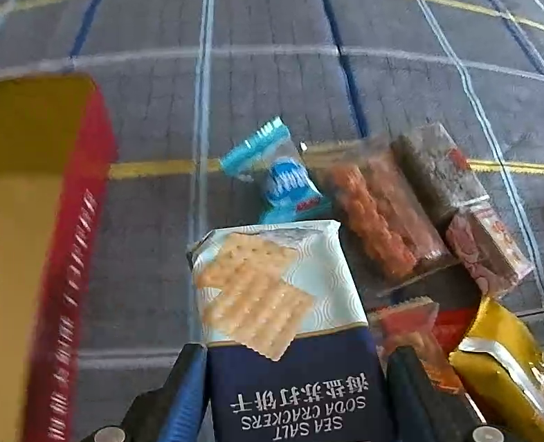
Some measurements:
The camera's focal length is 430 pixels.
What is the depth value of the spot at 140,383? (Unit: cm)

The camera is 18.5 centimetres from the spot at 140,383.

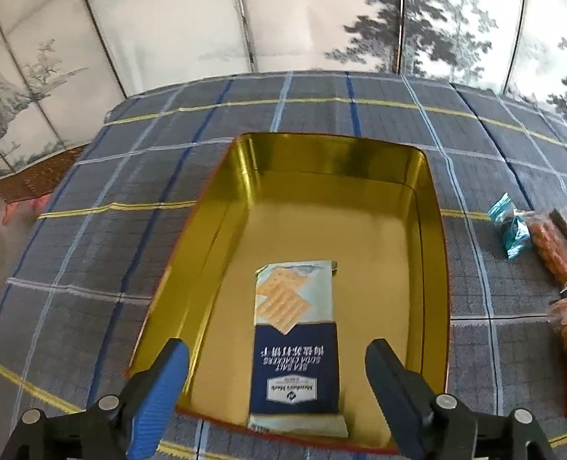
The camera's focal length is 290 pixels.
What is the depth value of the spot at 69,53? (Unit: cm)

The camera is 74.7 centimetres from the spot at 69,53.

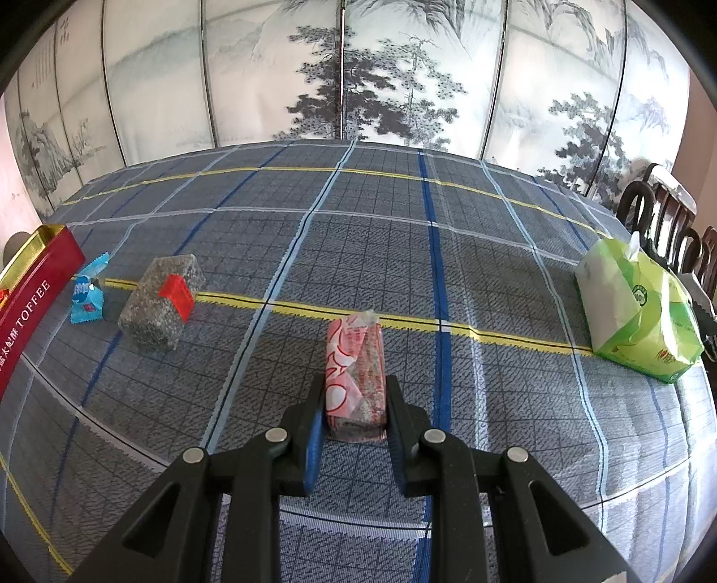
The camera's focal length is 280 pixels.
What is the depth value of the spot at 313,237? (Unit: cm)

The camera is 20.7 centimetres from the spot at 313,237.

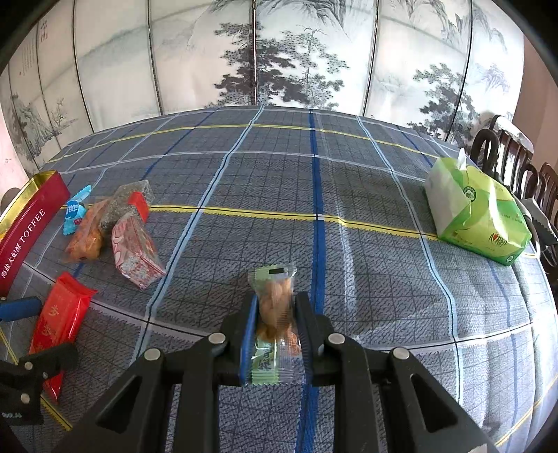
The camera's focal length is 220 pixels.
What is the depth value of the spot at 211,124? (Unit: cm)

The camera is 33.5 centimetres from the spot at 211,124.

